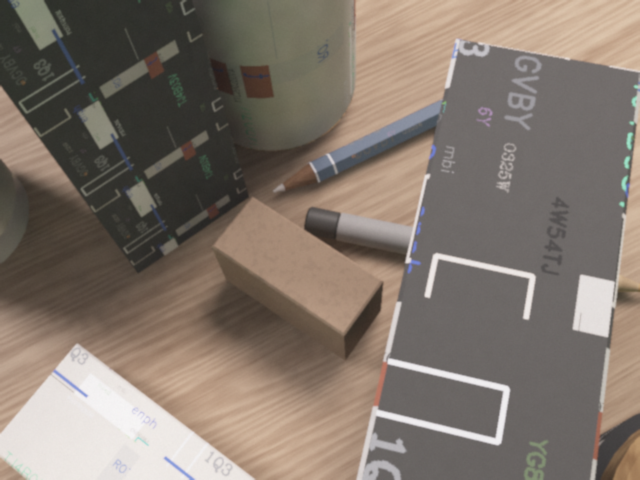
What's the 3D distance the surface at column 244, row 30 to the box at column 299, row 277 in inches? Answer in JSON.
Answer: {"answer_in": 3.5}
Estimate the depth separation of the pencil at column 364, row 147 relative to the surface at column 591, row 393. (Unit: inches) Answer in JSON.
Answer: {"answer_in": 8.4}
Which would the camera see as farther away: the surface at column 244, row 30 or the surface at column 62, row 343? Answer in JSON.
Answer: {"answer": "surface at column 62, row 343"}
What's the camera depth reading for the box at column 299, row 277 in inches? Answer in JSON.
Answer: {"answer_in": 11.5}
How far from the camera would you say the surface at column 118, row 104 is in inches? Answer in JSON.
Answer: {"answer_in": 9.6}
Looking at this photo, what's the depth of the surface at column 540, row 123 in inches? Answer in JSON.
Answer: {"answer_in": 5.9}
Quick one: depth of the surface at column 133, row 71 in inches? Answer in JSON.
Answer: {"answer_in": 9.3}
In this photo, does the surface at column 301, row 99 lie less than 30 inches from the point the shot was taken from? Answer in JSON.
Answer: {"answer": true}
